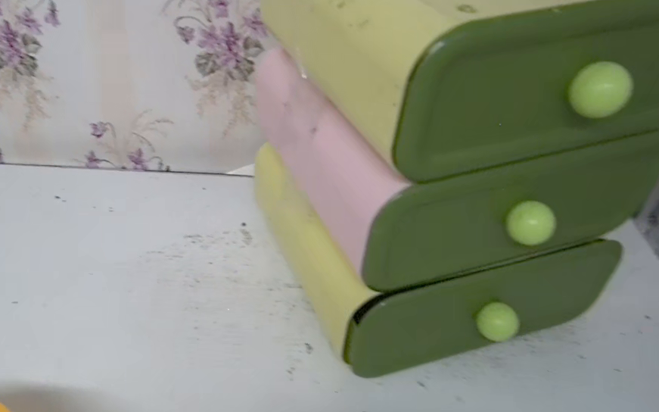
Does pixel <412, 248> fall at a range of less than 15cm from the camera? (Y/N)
N
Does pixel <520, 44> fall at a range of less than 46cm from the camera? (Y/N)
Y
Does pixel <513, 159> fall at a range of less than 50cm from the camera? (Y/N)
Y
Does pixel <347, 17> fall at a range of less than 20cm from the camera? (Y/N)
N
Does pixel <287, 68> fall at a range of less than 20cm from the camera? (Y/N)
N
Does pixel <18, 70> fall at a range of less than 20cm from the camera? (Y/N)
N
